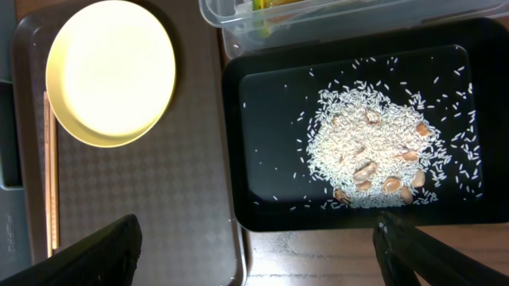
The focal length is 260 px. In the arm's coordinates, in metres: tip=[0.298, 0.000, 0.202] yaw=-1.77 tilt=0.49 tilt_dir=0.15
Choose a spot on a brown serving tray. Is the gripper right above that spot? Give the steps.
Brown serving tray: pixel (156, 179)
Where the gripper would land: (285, 177)
Offset right in the image ~ -0.165 m
Offset up in the image ~ -0.007 m
Image right, in the arm's axes = (cos(yaw), sin(yaw)) = (cos(-1.77), sin(-1.77)) = (-0.198, -0.980)
Image up, in the arm's axes = (-sin(yaw), cos(yaw)) = (0.980, -0.198)
Move = offset right * image right + offset up * image up = -0.165 * (-0.198, -0.980) + (-0.007) * (0.980, -0.198) = (0.026, 0.163) m
Goal = tip + move = (0.298, 0.000) + (0.026, 0.163) = (0.324, 0.163) m
Length of the move = sqrt(0.026**2 + 0.163**2) = 0.165 m
Lined up (within 0.02 m)? 0.165 >= 0.02, so no
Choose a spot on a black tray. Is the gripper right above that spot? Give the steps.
Black tray: pixel (475, 36)
Where the gripper would land: (285, 177)
Offset right in the image ~ 0.185 m
Offset up in the image ~ 0.143 m
Image right, in the arm's axes = (cos(yaw), sin(yaw)) = (cos(-1.77), sin(-1.77)) = (-0.198, -0.980)
Image up, in the arm's axes = (-sin(yaw), cos(yaw)) = (0.980, -0.198)
Move = offset right * image right + offset up * image up = 0.185 * (-0.198, -0.980) + 0.143 * (0.980, -0.198) = (0.104, -0.210) m
Goal = tip + move = (0.298, 0.000) + (0.104, -0.210) = (0.402, -0.210) m
Length of the move = sqrt(0.104**2 + (-0.210)**2) = 0.234 m
Lined up (within 0.02 m)? 0.234 >= 0.02, so no
